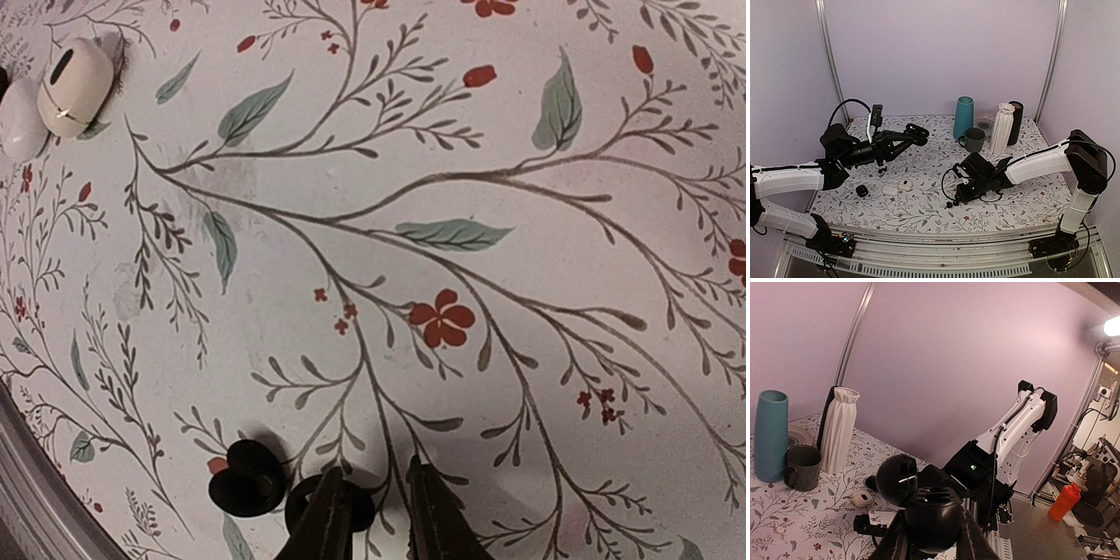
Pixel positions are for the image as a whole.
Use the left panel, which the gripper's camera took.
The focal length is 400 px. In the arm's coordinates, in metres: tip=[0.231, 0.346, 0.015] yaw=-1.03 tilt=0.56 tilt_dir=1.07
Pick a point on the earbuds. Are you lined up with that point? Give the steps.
Earbuds: pixel (247, 477)
Spot straight below the gripper: (380, 481)
Error right in the image ≈ -0.043 m
Error up in the image ≈ -0.008 m
Image right, in the arm's axes = (cos(yaw), sin(yaw)) = (cos(-1.03), sin(-1.03)) = (0.515, -0.857)
Image up, in the arm's axes = (-sin(yaw), cos(yaw)) = (0.857, 0.515)
Move = error right * image right + error up * image up = -0.043 * (0.515, -0.857) + (-0.008) * (0.857, 0.515) = (-0.029, 0.033) m
Target = tip + move = (0.231, 0.346) + (-0.029, 0.033) = (0.202, 0.379) m
Distance to move = sqrt((-0.029)^2 + 0.033^2) = 0.044 m
Lined up (within 0.02 m)? 0.044 >= 0.02, so no
